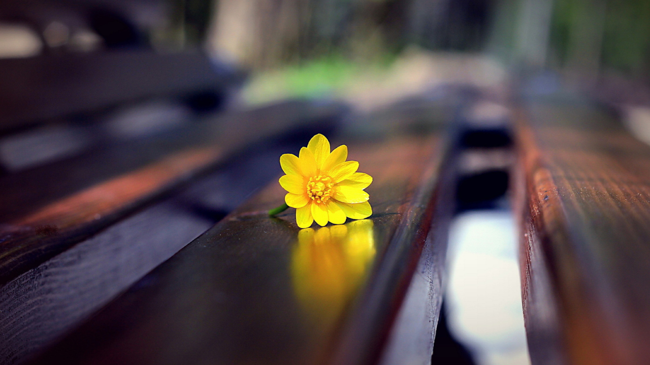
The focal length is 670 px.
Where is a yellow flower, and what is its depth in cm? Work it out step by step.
Pixel: (324, 184)
Opposite edges: (285, 153), (365, 217)
Apparent span = √((365 - 285)² + (217 - 153)²) = 102 px
Physical span ≈ 3.3 cm
Depth = focal length × physical span / apparent span = 670 × 3.3 / 102 = 21.7 cm
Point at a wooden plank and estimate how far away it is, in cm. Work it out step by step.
Pixel: (280, 279)
Opposite edges: (36, 360), (433, 211)
Apparent span = √((433 - 36)² + (360 - 211)²) = 424 px
Physical span ≈ 10.0 cm
Depth = focal length × physical span / apparent span = 670 × 10.0 / 424 = 15.8 cm
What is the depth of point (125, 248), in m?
0.22
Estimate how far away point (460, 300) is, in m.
0.24
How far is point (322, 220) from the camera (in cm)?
20.2
